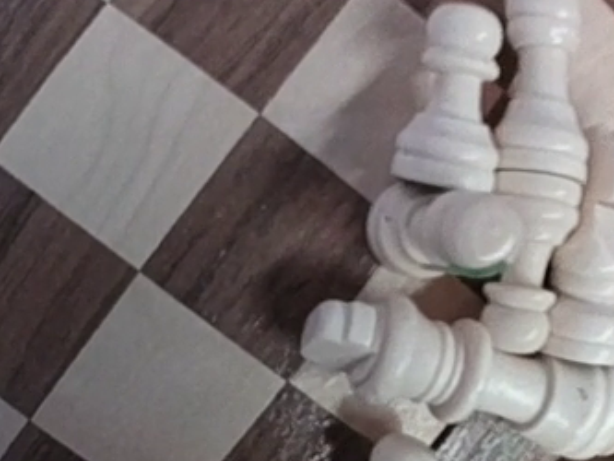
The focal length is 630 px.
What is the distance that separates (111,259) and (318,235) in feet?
0.106

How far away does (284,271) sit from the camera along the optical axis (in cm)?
9.8

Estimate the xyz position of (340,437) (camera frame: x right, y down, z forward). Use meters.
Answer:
(0.006, 0.034, 0.101)

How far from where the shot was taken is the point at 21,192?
0.089 meters

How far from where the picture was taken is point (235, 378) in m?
0.097

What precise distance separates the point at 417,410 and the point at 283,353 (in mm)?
26

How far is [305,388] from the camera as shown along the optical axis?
0.100 m

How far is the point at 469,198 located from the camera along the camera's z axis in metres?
0.079

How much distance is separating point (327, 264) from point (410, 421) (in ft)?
0.102

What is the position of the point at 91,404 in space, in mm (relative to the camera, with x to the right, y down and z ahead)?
(-34, 28, 92)

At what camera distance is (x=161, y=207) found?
3.68 inches

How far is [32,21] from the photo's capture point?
88 millimetres

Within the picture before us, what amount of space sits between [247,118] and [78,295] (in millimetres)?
38

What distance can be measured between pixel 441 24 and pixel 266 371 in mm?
59

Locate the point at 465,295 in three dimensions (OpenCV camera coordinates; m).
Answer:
(0.026, 0.010, 0.102)

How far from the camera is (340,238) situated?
10.0 centimetres

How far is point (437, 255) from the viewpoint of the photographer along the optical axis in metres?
0.080
